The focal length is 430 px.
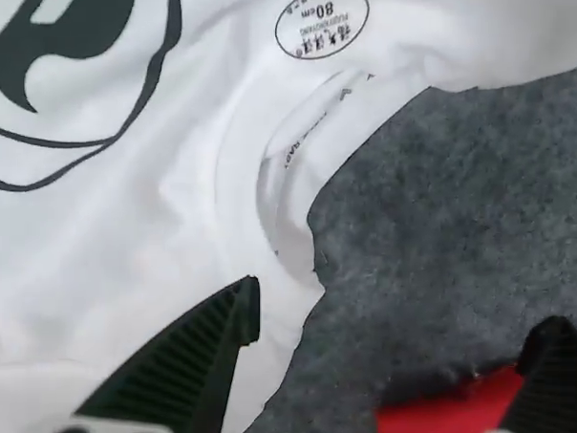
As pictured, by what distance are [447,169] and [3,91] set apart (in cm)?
17.5

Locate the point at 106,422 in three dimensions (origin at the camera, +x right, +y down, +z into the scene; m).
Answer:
(-0.032, 0.036, 0.076)

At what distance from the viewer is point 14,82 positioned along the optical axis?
0.15 meters

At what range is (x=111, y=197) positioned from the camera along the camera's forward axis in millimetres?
170

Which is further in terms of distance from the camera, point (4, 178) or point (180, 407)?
point (4, 178)

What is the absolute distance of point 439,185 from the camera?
189mm

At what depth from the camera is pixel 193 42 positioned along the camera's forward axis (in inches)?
6.25

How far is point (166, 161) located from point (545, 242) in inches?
6.87

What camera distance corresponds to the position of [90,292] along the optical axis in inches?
7.05

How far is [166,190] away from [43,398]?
0.11 meters

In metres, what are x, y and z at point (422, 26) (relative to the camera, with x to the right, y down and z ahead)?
(0.051, -0.072, 0.166)

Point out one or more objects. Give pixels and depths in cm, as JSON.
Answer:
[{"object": "white cloth", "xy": [123, 211], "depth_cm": 17.2}]

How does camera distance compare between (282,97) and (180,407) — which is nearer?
(180,407)

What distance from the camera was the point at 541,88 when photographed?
0.604ft

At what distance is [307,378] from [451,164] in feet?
0.39

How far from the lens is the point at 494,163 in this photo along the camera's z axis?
19.0cm

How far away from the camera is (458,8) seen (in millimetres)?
167
